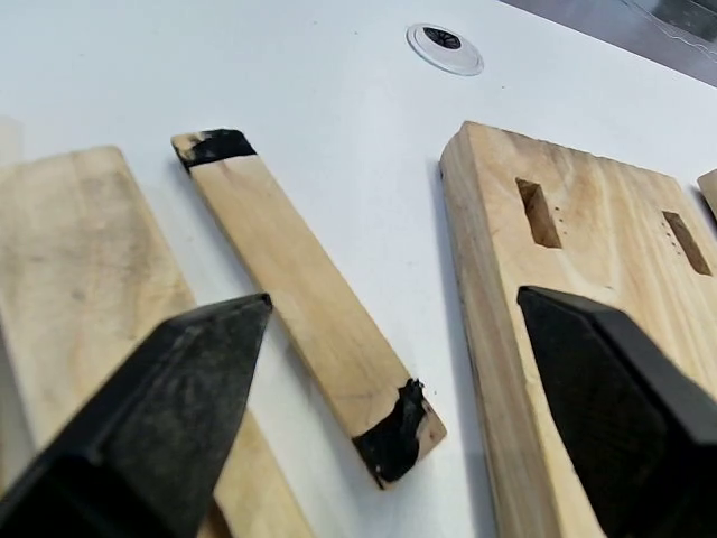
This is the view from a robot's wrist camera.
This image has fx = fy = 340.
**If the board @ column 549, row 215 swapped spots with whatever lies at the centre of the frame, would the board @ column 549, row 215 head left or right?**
left

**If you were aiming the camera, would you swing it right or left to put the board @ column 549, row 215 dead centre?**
right

